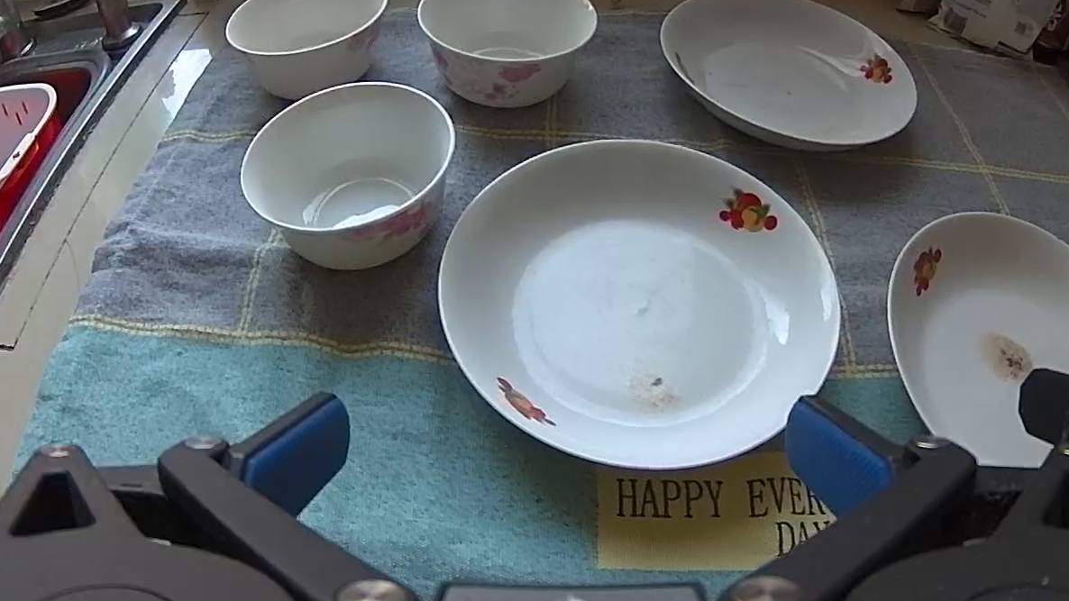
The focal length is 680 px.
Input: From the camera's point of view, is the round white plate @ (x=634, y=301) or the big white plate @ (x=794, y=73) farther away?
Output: big white plate
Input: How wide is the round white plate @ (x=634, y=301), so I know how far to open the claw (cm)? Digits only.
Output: 18.0
